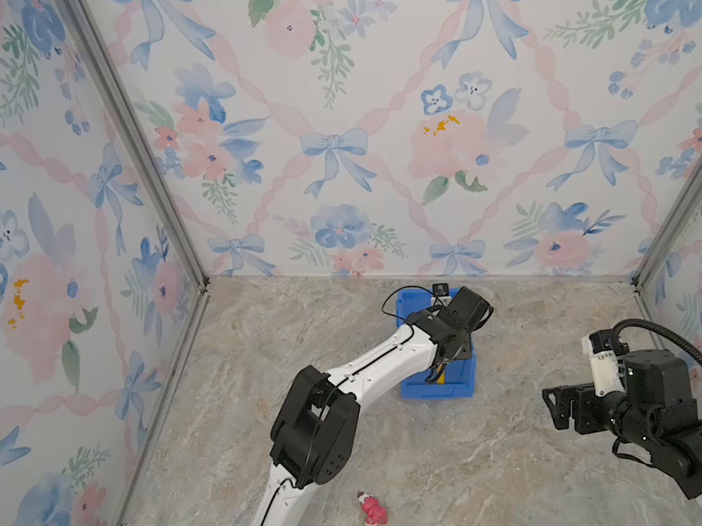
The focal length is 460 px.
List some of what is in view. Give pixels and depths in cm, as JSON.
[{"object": "pink strawberry toy", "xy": [374, 514], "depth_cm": 81.8}]
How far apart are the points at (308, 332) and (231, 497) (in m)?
0.407
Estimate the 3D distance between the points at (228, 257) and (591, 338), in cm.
92.3
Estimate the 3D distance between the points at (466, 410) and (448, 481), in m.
0.161
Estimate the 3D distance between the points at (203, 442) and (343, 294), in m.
0.481
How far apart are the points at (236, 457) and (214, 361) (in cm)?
25.4
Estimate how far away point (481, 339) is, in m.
1.103
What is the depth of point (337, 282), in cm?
122.2
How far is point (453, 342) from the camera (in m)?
0.699
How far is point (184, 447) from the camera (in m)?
0.936
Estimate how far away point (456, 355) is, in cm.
73.8
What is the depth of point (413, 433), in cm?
95.1
